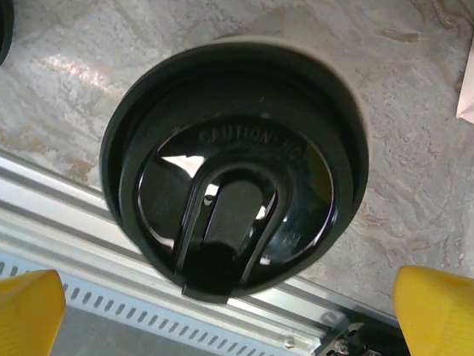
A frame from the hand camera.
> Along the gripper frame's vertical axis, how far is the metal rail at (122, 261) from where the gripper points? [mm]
down 130
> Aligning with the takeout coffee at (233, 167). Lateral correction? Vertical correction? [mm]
right 2, up 23
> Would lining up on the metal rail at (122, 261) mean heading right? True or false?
False
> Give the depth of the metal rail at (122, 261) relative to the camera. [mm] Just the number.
286
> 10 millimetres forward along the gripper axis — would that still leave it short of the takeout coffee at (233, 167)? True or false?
True
